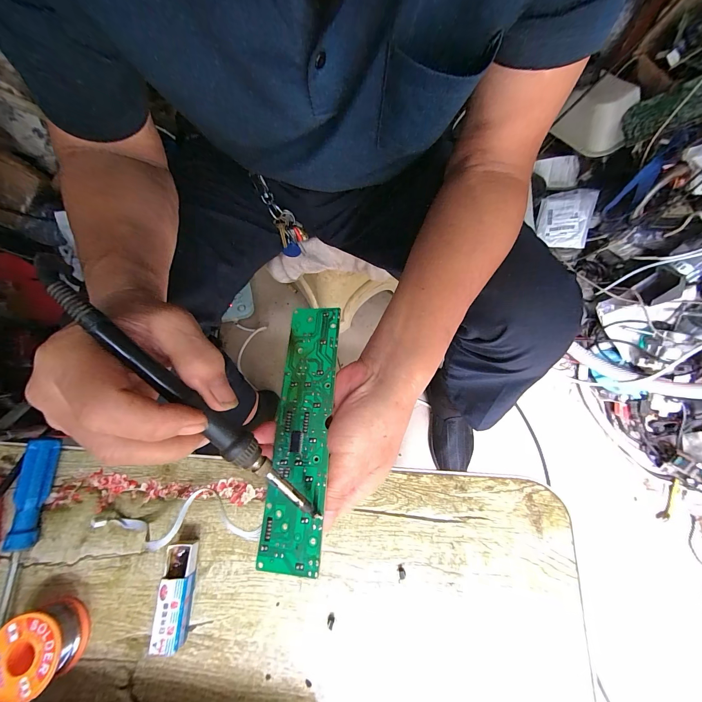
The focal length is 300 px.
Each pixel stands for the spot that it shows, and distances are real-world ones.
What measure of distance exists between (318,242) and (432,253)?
1.124 ft

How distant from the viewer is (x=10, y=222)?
63.8cm

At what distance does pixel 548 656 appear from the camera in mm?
247

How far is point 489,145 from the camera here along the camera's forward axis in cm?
26.8

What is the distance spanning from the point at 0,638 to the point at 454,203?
0.505m

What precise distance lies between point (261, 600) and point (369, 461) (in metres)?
0.163

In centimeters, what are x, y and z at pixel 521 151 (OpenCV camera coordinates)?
(15.2, -17.8, 27.2)

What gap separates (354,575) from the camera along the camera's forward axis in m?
0.262

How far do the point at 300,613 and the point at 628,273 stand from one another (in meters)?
1.017

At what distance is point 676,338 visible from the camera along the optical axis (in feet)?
2.346

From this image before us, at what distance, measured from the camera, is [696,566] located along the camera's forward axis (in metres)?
0.664

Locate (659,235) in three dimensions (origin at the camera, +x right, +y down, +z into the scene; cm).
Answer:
(78.2, -29.1, 77.1)

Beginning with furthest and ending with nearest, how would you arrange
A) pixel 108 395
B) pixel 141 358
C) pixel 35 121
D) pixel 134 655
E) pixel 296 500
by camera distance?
pixel 35 121 → pixel 134 655 → pixel 296 500 → pixel 141 358 → pixel 108 395

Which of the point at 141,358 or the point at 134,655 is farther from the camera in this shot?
the point at 134,655

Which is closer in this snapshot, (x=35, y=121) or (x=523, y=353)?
(x=523, y=353)

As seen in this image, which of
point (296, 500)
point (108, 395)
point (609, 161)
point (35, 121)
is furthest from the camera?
point (609, 161)

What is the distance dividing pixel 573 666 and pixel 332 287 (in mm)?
646

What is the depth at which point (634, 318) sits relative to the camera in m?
0.755

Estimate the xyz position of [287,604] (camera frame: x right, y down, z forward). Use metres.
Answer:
(-0.053, 0.214, 0.257)

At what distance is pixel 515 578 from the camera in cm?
26.2

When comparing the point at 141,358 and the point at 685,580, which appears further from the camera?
the point at 685,580

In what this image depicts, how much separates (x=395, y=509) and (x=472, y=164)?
32.9 centimetres

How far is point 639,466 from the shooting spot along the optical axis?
2.373ft
